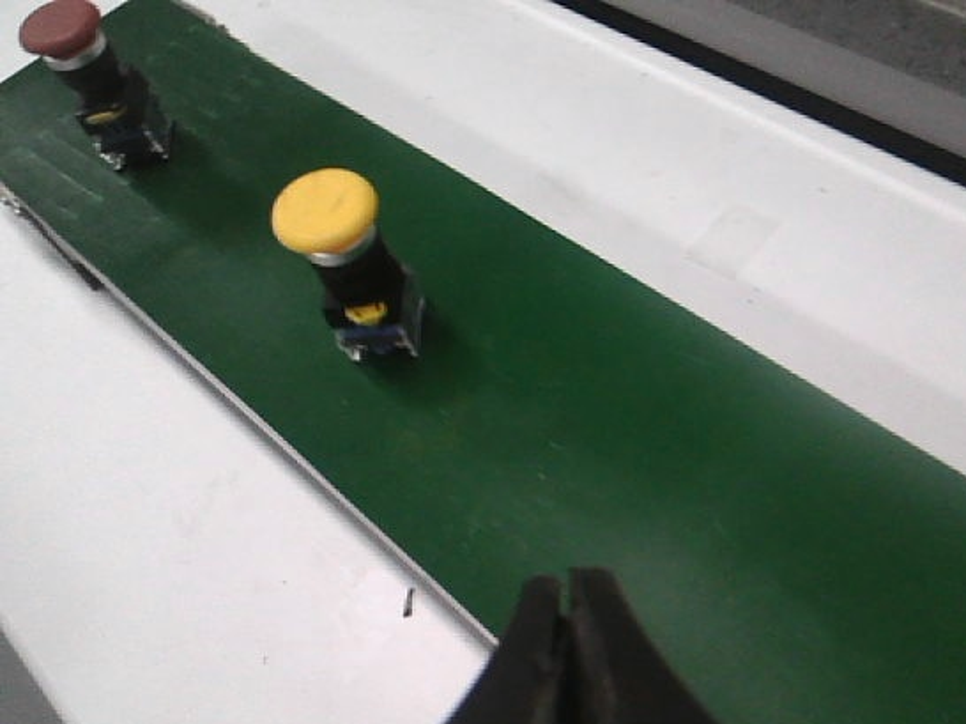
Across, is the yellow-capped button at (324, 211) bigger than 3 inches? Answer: no
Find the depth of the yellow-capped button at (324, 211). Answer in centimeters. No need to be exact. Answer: That's 30 centimeters.
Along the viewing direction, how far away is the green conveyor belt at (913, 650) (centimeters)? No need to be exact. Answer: Estimated at 27 centimeters.
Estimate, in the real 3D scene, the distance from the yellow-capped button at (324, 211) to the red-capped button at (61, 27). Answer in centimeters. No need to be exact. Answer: Roughly 20 centimeters in a straight line.
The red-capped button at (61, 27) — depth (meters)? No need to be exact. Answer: Looks like 0.39 meters.
